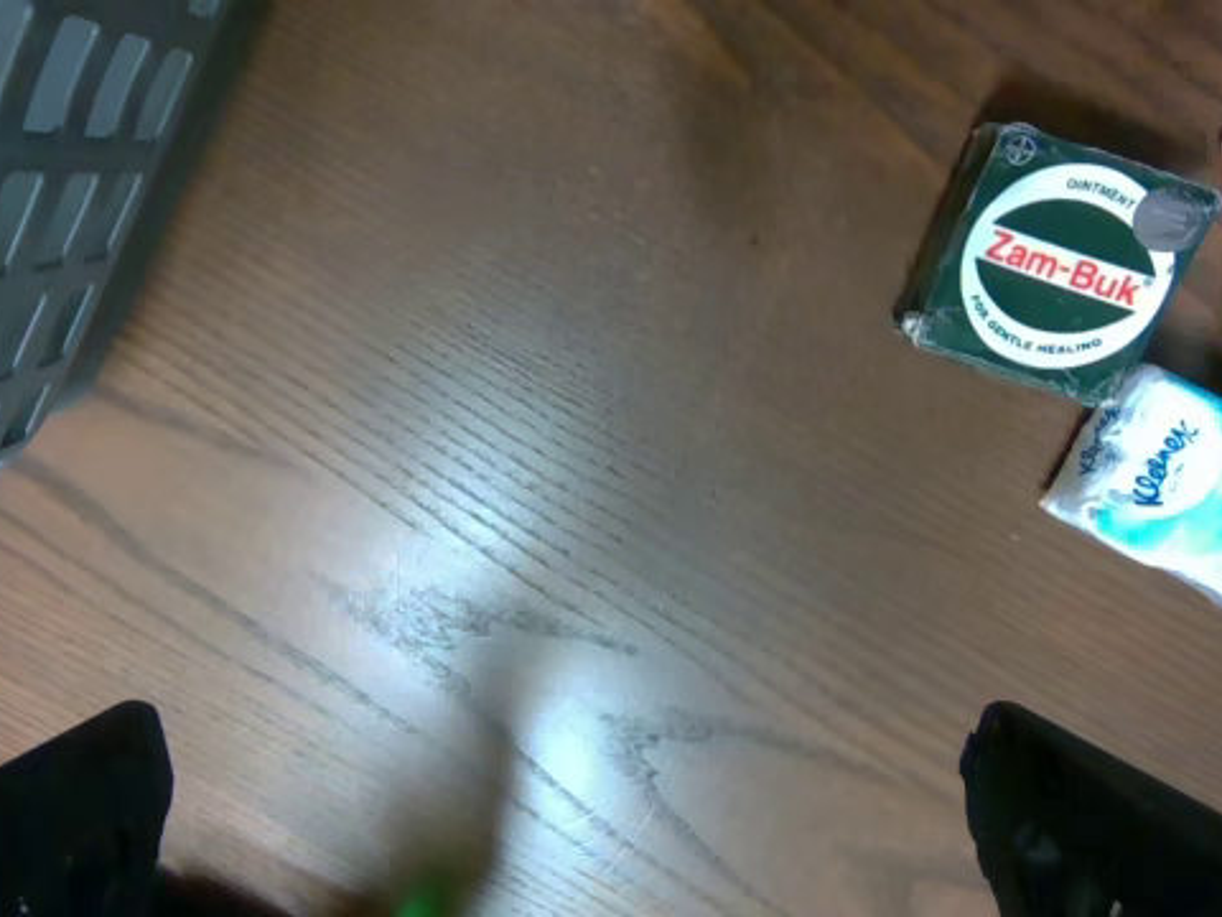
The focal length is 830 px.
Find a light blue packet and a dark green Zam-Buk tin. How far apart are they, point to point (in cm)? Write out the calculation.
Light blue packet: at (1218, 495), depth ≈ 23.2 cm
Dark green Zam-Buk tin: at (1070, 230), depth ≈ 22.6 cm
Gap across the image ≈ 8.7 cm
Depth gap = 23.2 - 22.6 = 0.6 cm
Distance = √(gap across the image² + depth gap²) = √(8.7² + 0.6²) = 8.7 cm
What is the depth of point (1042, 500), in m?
0.268
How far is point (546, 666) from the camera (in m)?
0.310
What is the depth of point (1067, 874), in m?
0.074
